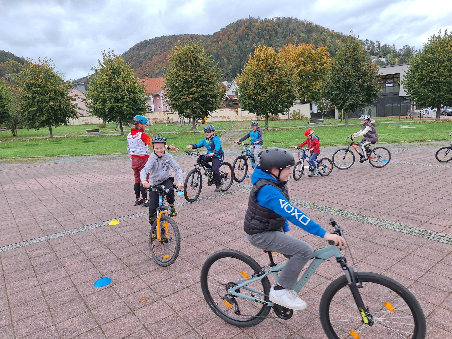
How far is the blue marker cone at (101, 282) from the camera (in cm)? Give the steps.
Opposite edges: (94, 286), (109, 277)
Actual size ≈ 22.7 cm
Apparent size = √((109 - 94)² + (286 - 277)²) = 17 px
Focal length ≈ 290 px
Distance = focal length · actual size / apparent size = 290 · 22.7 / 17 = 387.2 cm
